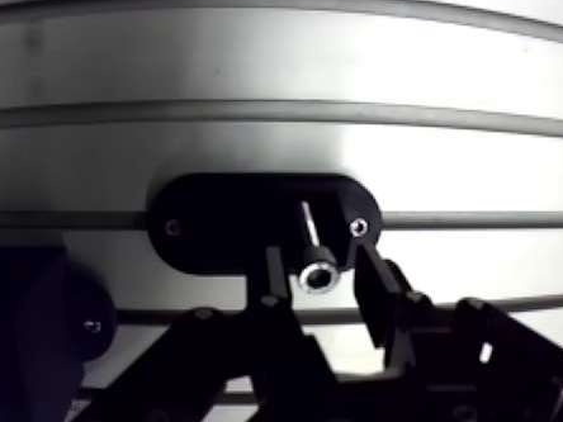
**What depth would a depth sensor at the camera report for the black oval plate at (207, 217)? Tell me briefly.**
Approximately 20.8cm.

**What depth would a depth sensor at the camera report for the bolt at (313, 274)? Tell me briefly.**
Approximately 18.0cm.

**What depth would a depth sensor at the camera report for point (207, 138)? Tell me briefly.**
Approximately 21.0cm.

**What depth would a depth sensor at the camera report for point (331, 67)? Tell me briefly.**
Approximately 20.7cm.

**What depth would a depth sensor at the camera report for point (420, 110)? Tell me briefly.**
Approximately 22.3cm.

**What depth would a depth sensor at the camera report for point (354, 204)? Tell me briefly.**
Approximately 21.5cm.

